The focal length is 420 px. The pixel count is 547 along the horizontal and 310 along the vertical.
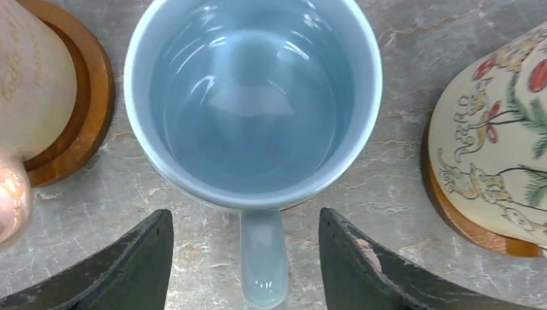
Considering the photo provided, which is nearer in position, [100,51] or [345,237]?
[345,237]

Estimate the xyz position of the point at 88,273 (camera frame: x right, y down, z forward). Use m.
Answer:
(-0.039, 0.025, 0.086)

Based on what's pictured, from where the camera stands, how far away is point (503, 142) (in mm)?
163

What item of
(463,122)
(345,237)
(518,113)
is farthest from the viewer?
(463,122)

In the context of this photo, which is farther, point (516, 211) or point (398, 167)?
point (398, 167)

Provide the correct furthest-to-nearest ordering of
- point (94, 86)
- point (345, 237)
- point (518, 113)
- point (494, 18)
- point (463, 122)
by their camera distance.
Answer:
point (494, 18)
point (94, 86)
point (463, 122)
point (518, 113)
point (345, 237)

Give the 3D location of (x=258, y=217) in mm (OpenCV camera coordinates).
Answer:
(-5, 22, 150)

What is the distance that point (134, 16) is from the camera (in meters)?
0.244

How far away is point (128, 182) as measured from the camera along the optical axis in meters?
0.237

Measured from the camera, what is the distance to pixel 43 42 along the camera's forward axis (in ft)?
0.631

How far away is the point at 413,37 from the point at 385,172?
0.080 metres

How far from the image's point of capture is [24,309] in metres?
0.064

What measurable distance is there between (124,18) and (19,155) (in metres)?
0.098

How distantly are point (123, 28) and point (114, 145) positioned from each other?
6.9cm

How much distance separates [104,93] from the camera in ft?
0.751

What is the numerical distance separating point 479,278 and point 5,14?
0.885ft

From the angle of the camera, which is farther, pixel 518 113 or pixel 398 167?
pixel 398 167

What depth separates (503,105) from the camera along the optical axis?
16.2 cm

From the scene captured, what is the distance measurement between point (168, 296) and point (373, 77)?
167mm

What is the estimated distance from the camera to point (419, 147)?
0.246 m

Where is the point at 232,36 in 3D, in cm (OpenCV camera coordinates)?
(-1.7, -5.0, 17.7)

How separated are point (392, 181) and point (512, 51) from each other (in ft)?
0.308

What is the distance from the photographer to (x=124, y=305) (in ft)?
0.285
